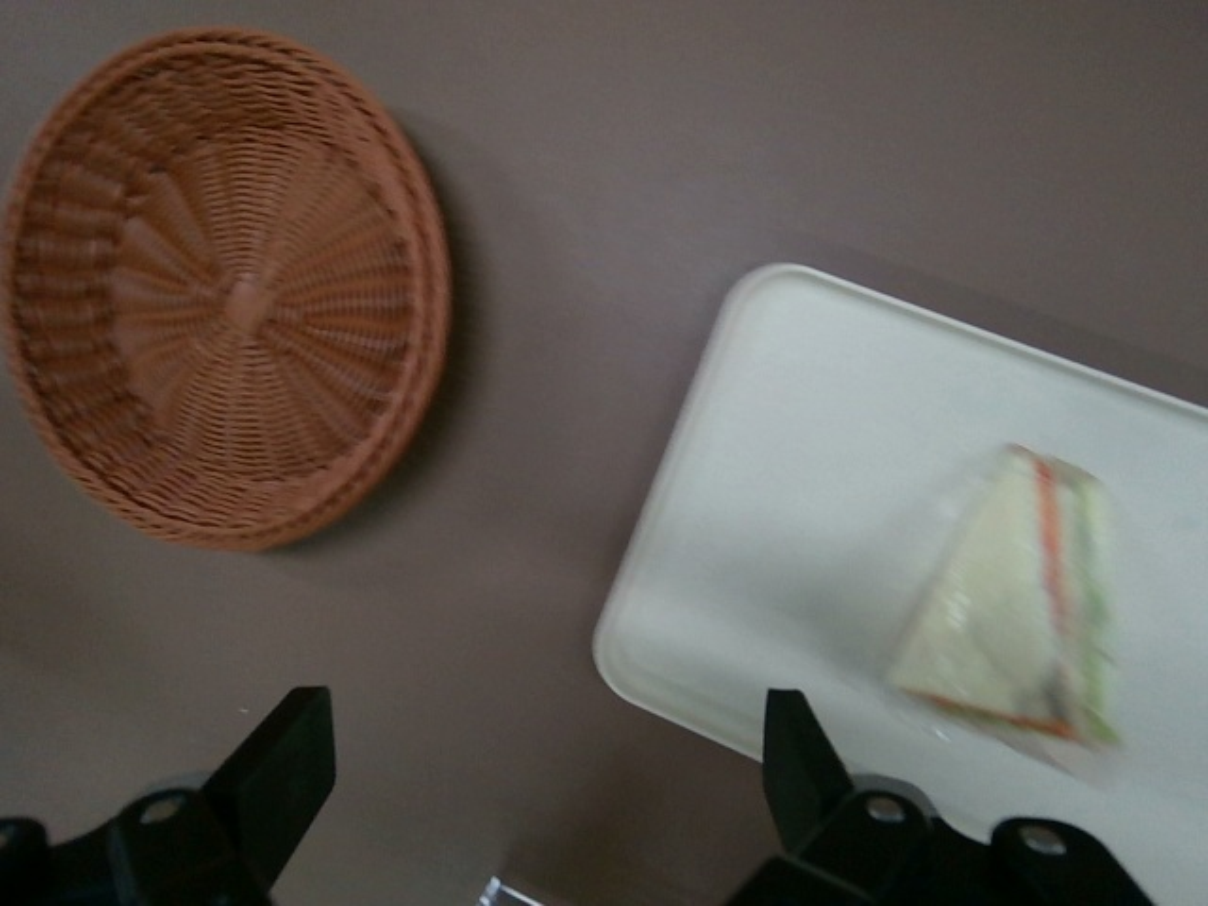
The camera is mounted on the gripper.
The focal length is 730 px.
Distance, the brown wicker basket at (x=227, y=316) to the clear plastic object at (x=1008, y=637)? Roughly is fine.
49 cm

